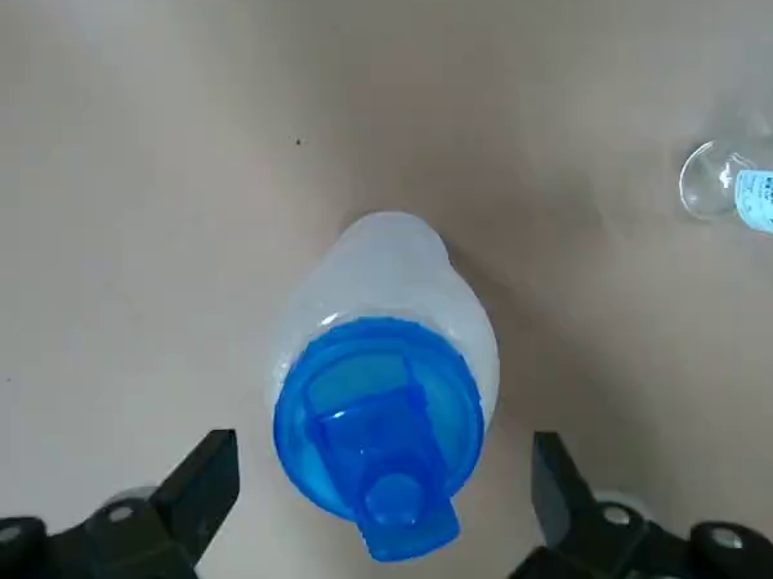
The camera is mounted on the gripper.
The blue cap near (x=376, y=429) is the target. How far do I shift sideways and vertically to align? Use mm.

Left: 2 mm, then up: 12 mm

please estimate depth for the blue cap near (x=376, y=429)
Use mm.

~136 mm

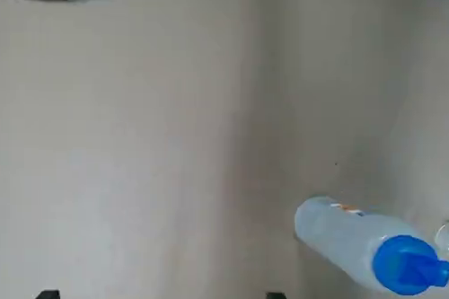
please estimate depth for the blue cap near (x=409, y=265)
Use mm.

~353 mm

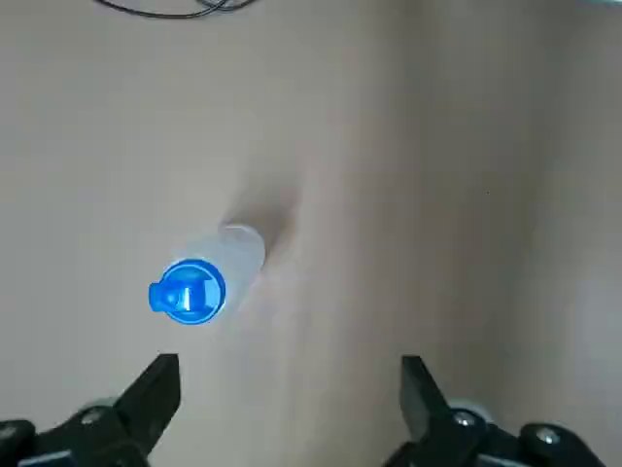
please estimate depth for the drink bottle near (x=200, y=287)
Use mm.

~356 mm

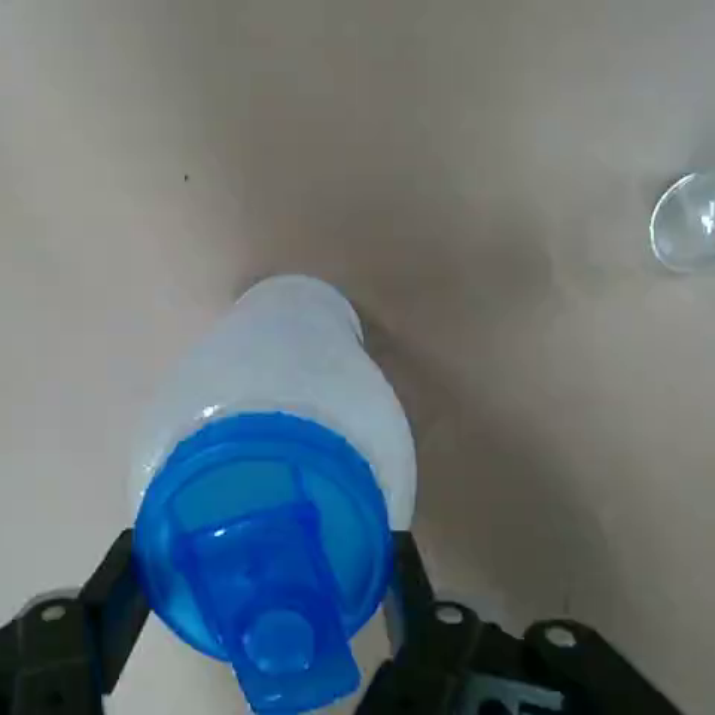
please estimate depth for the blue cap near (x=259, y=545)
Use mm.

~126 mm

